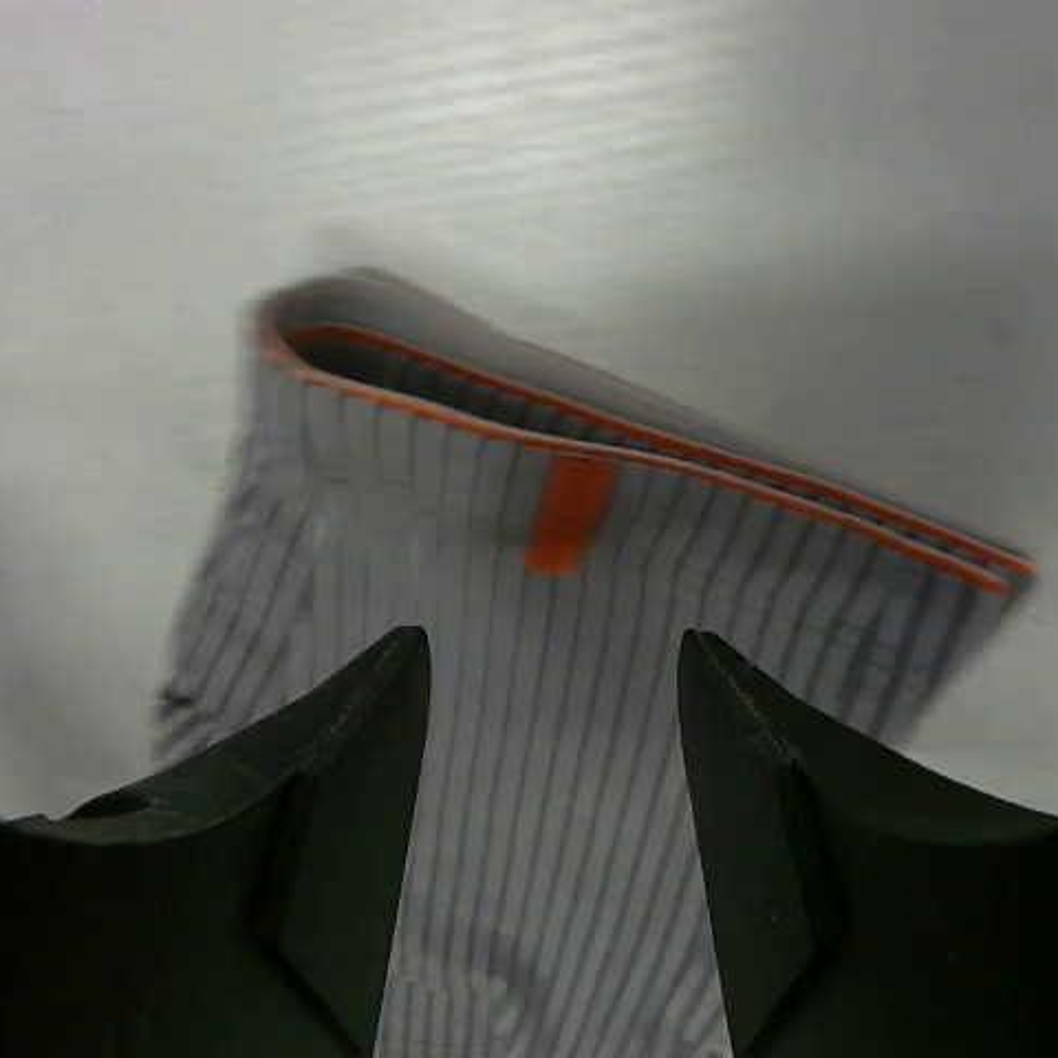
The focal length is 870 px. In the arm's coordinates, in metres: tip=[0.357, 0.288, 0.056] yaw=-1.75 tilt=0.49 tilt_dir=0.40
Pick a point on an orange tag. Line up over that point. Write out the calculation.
Orange tag: pixel (565, 514)
Spot straight below the gripper: (592, 537)
Gap right in the image ~ -0.006 m
Gap up in the image ~ 0.005 m
Image right, in the arm's axes = (cos(yaw), sin(yaw)) = (cos(-1.75), sin(-1.75)) = (-0.178, -0.984)
Image up, in the arm's axes = (-sin(yaw), cos(yaw)) = (0.984, -0.178)
Move = gap right * image right + gap up * image up = -0.006 * (-0.178, -0.984) + 0.005 * (0.984, -0.178) = (0.006, 0.005) m
Goal = tip + move = (0.357, 0.288) + (0.006, 0.005) = (0.363, 0.293) m
Length of the move = sqrt(0.006**2 + 0.005**2) = 0.008 m
Lined up to begin with (within 0.02 m)? 0.008 < 0.02, so yes
